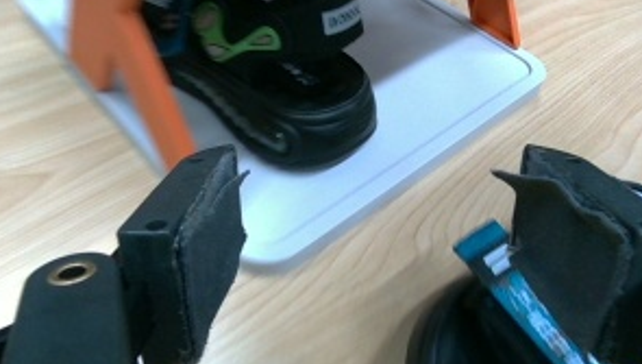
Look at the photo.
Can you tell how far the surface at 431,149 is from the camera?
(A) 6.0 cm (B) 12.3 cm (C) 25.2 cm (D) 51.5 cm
(C) 25.2 cm
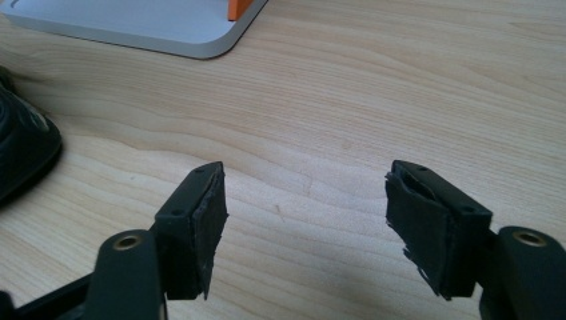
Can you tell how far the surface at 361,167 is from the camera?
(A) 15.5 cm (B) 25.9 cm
(A) 15.5 cm
